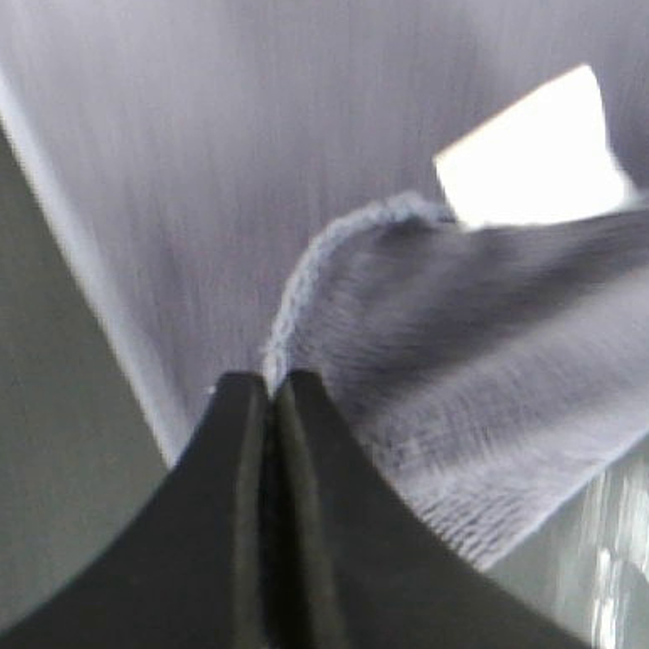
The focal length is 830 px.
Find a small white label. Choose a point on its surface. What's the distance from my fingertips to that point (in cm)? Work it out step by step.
Where the fingertips would meet: pixel (264, 432), depth ≈ 12.1 cm
Small white label: pixel (540, 166), depth ≈ 28.2 cm
Ahead = object depth − fingertip depth = 28.2 − 12.1 = 16.1 cm
Right of the fingertips ≈ 9.3 cm
Down from the fingertips ≈ -4.8 cm
Straight-line distance = √(ahead² + right² + down²) = √(16.1² + 9.3² + (-4.8)²) = 19.2 cm
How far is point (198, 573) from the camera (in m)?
0.070
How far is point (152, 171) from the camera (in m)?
0.277
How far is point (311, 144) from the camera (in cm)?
27.8
